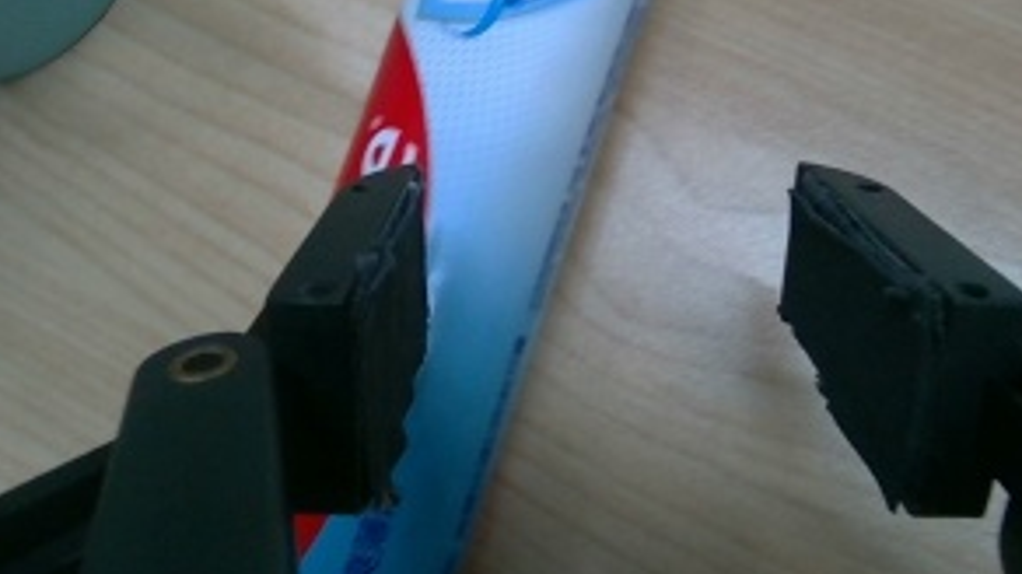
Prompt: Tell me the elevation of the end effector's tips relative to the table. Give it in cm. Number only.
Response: 2.9

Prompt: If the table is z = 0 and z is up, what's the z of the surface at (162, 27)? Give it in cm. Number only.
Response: 0.0

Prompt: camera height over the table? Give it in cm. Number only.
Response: 13.7

